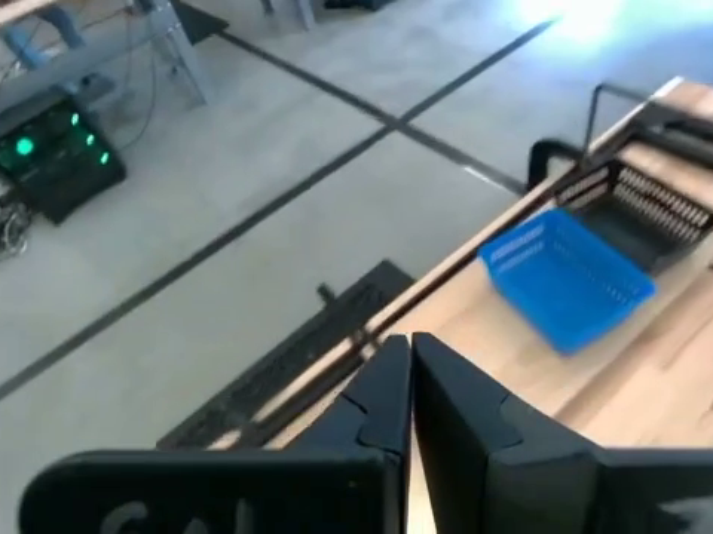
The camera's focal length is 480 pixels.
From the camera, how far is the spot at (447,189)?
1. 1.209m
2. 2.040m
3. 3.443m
2
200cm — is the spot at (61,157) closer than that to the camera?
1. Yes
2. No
2
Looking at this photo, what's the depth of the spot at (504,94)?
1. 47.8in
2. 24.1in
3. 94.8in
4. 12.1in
3
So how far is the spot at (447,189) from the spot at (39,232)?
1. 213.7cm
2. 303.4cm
1
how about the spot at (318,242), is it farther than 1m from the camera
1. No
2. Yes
2
